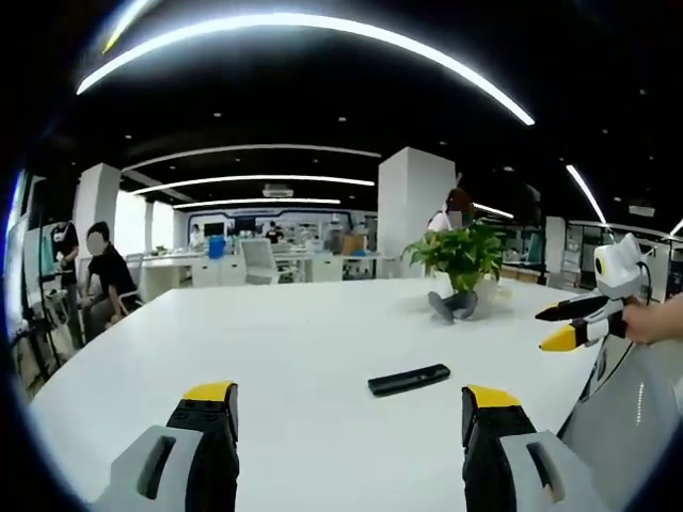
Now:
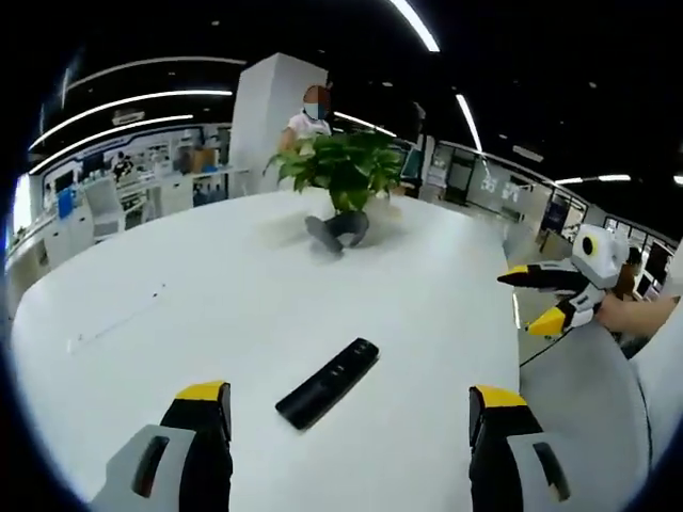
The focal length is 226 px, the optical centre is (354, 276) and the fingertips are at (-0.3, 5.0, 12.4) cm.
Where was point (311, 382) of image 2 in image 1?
[397, 375]
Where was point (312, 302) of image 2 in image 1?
[418, 344]
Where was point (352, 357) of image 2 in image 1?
[430, 370]
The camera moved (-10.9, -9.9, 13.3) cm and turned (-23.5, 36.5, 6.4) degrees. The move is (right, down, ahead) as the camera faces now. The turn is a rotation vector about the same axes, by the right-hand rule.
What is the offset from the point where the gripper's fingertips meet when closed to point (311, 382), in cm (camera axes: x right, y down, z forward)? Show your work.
Match in image 1: (397, 375)
Lens distortion: small
Without the rotation = (397, 375) rotated by (23.5, -36.5, -6.4) degrees = (252, 281)
Disparity in y = 281 - 382 = -101 px
Pixels from centre = 281 - 276 = 5 px
Depth = (focal length * move down - pixels from centre * move ahead) / disparity = (226 * (-9.9) - 5 * 13.3) / (-101) = (-2237.4 - 66.5) / (-101) = -2303.9 / (-101) = 22.8 cm
Right of the camera ≈ -4.8 cm
Down from the camera ≈ 11.6 cm
Offset = (right, down, depth) - fingertips = (-4.8, 11.6, 22.8) - (-0.3, 5.0, 12.4) = (-4.5, 6.6, 10.4) cm
Would the fingertips close on that exact spot? no
